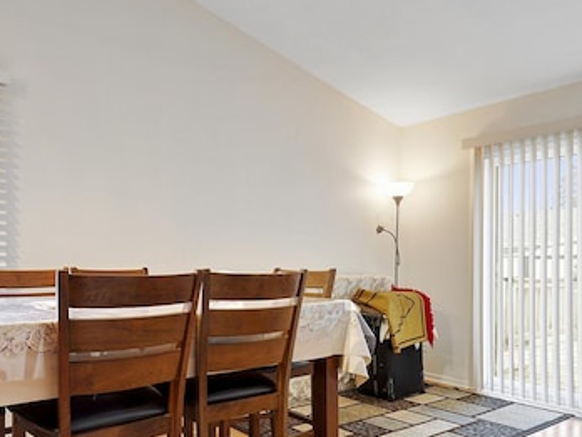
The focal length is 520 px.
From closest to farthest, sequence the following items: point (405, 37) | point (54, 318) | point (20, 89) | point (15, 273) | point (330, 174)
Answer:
point (54, 318) < point (15, 273) < point (20, 89) < point (405, 37) < point (330, 174)

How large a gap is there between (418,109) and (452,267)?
1.33 meters

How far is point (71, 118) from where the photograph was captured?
2.88 metres

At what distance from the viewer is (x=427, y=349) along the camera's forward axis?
15.1 feet

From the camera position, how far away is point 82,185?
290 centimetres

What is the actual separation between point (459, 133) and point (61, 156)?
318 centimetres

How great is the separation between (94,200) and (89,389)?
1.81 m

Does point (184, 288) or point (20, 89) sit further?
point (20, 89)

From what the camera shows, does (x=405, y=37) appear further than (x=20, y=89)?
Yes

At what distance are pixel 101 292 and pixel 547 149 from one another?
3662mm

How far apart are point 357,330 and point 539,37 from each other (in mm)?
2390

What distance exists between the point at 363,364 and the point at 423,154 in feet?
10.1

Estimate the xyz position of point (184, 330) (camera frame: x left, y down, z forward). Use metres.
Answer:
(0.32, 0.34, 1.51)

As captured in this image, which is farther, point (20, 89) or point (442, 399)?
point (442, 399)

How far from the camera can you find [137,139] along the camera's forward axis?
317 cm

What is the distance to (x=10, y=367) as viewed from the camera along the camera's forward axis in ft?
4.12

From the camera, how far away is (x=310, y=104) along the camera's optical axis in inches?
169

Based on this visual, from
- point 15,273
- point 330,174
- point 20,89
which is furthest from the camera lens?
point 330,174

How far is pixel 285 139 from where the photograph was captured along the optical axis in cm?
410

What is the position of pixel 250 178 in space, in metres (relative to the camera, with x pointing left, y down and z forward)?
(0.31, -0.29, 3.83)

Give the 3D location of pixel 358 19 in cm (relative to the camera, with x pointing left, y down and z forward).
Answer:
(-40, -125, 353)

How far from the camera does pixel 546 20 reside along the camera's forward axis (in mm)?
3365

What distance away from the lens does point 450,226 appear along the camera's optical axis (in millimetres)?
4543
